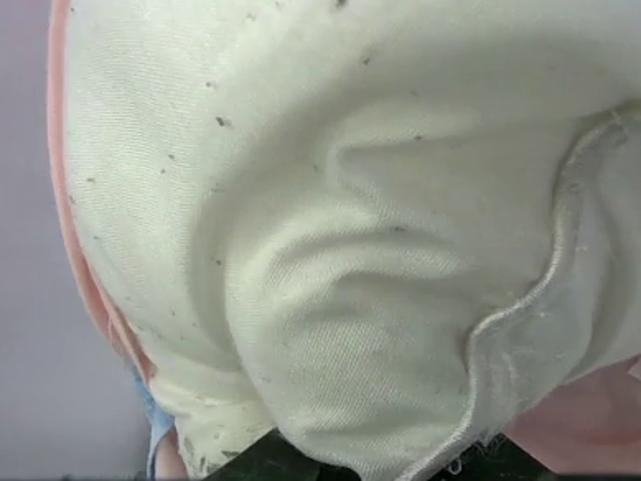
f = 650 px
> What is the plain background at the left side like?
A smooth, greyish-purple surface
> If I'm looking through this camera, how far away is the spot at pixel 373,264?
It's roughly 99 millimetres from the lens.
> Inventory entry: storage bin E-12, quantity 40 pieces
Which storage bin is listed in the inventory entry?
The entry lists storage bin E-12.
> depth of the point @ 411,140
It's about 99 millimetres away.
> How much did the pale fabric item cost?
The photo doesn't show what it cost, so I can't tell.
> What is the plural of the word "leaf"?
Leaves
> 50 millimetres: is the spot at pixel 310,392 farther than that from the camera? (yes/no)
yes
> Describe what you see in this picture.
A pale, cream-coloured piece of fabric fills most of the view, with soft folds, a raised seam and small dark specks scattered over it. Pink edging runs down its left side, and there is a bit of blue near the lower left. A plain greyish-purple area shows on the left, with dark patches and some pink along the bottom.
